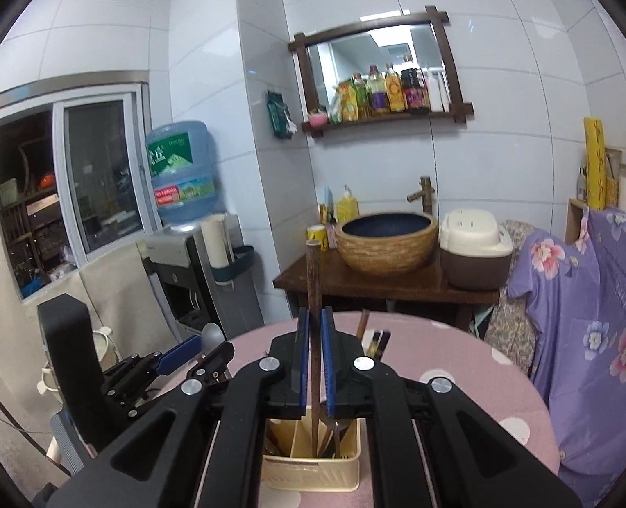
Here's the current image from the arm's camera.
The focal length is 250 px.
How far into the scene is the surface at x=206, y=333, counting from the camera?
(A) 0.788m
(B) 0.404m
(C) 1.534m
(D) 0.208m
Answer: D
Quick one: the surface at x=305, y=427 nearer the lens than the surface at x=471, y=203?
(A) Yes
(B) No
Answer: A
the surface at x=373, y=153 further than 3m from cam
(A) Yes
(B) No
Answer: B
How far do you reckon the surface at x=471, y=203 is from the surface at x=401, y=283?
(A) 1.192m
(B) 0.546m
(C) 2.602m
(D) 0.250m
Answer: B
